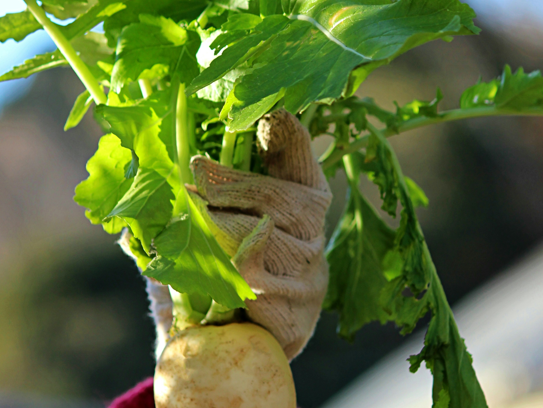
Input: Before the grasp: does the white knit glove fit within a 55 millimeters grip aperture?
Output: no
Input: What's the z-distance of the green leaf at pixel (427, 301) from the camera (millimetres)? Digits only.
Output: 452
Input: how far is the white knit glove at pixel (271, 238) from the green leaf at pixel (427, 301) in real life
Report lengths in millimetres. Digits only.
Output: 90
